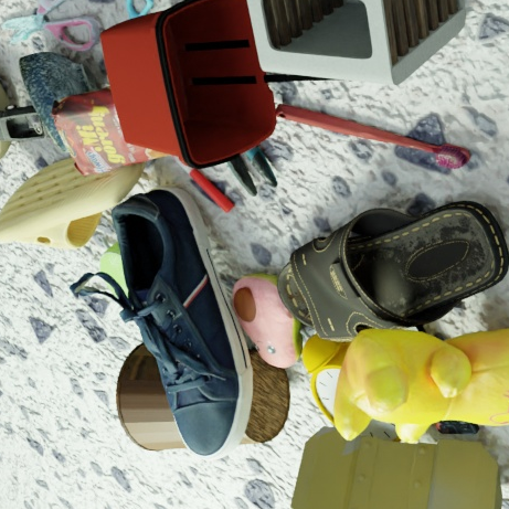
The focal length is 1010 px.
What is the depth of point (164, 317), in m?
0.996
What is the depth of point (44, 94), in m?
1.060
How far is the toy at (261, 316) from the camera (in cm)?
107.4
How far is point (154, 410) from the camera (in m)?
1.103
